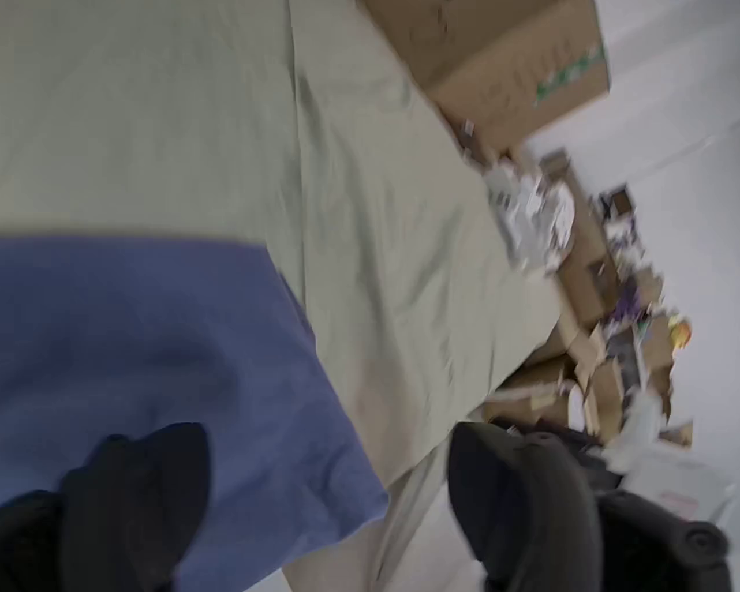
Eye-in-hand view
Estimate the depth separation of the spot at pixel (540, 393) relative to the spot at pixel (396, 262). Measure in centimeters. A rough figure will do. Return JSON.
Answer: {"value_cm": 80}
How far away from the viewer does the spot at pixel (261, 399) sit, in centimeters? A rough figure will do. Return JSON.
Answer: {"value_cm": 17}
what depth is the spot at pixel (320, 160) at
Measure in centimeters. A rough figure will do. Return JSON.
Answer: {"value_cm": 30}
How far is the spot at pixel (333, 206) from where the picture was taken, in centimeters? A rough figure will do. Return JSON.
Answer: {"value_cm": 29}
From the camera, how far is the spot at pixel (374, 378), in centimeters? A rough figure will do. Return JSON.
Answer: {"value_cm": 27}
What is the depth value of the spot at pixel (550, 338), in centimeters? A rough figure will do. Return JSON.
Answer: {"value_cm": 121}
